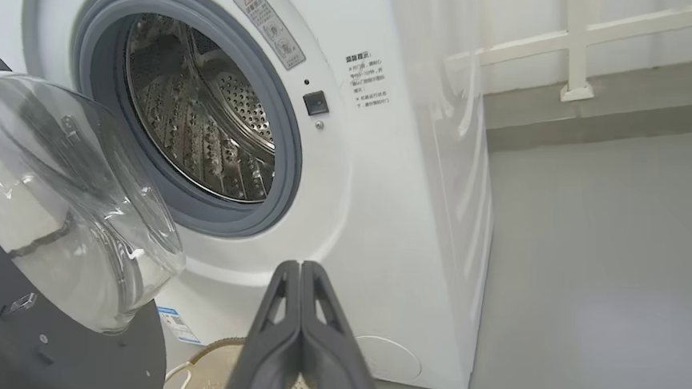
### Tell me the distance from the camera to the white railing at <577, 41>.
approx. 98.0 cm

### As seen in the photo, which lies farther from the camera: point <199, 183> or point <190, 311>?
point <190, 311>

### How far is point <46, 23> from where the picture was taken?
approx. 41.6 cm

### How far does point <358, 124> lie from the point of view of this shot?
approx. 36.4 cm

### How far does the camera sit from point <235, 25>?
approx. 36.2 cm

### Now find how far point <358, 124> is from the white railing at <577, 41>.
approx. 84.6 cm

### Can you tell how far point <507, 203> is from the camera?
approx. 92.1 cm

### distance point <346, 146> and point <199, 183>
approx. 28.9 cm

